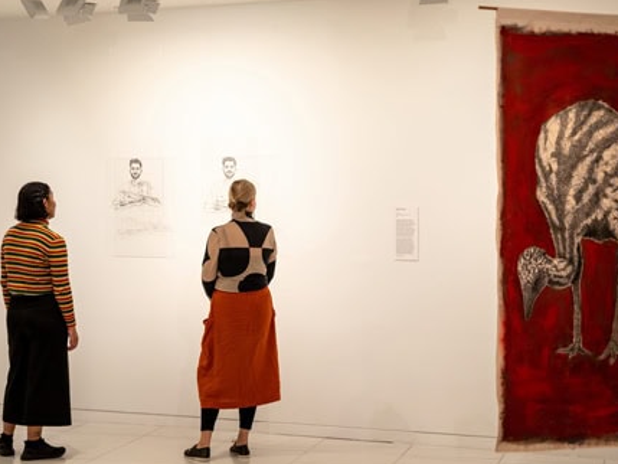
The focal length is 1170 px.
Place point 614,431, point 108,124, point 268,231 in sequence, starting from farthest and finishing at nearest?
point 108,124 → point 268,231 → point 614,431

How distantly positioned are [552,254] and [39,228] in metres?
3.43

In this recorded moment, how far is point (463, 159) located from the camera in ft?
26.6

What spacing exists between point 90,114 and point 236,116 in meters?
1.23

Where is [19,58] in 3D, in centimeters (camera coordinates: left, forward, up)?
(230, 921, 138)

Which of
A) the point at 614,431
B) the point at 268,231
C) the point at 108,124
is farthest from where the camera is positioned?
the point at 108,124

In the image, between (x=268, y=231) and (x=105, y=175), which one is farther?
(x=105, y=175)

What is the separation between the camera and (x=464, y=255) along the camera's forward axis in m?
8.13

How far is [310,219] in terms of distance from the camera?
27.9ft

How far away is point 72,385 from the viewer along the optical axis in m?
9.18

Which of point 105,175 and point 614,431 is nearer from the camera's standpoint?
point 614,431

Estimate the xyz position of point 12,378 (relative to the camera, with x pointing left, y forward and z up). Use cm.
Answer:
(198, 769, -97)

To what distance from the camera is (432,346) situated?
324 inches

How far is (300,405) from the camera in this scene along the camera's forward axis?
8.59m

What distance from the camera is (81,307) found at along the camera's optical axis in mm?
9112

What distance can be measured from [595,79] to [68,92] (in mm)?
4777

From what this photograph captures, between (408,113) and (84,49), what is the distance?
2.65m

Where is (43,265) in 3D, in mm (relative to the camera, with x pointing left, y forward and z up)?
(1721, 7519, -220)

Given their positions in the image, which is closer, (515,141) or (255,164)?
(515,141)

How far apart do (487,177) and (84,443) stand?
134 inches

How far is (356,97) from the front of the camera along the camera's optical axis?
8364mm

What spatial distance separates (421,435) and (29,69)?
164 inches

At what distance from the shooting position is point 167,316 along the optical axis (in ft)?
29.2
